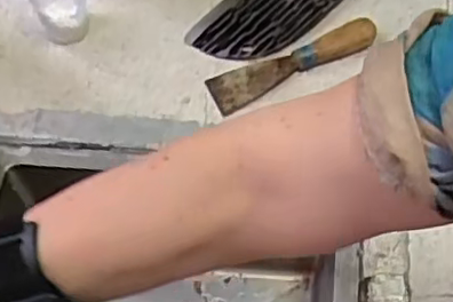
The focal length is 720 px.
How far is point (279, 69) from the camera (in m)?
0.690
